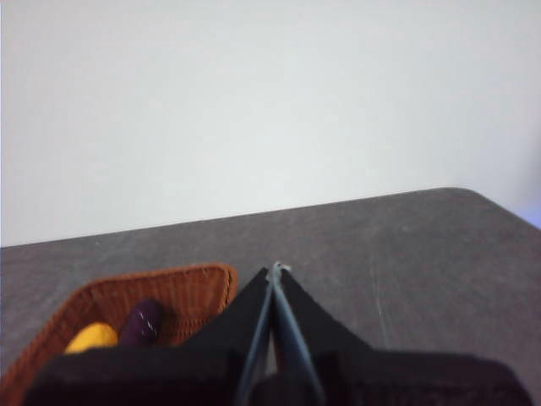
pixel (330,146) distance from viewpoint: 730mm
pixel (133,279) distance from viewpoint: 460mm
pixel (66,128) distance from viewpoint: 681mm
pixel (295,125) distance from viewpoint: 708mm
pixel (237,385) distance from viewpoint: 68mm
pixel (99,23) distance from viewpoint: 619mm
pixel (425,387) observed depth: 53mm
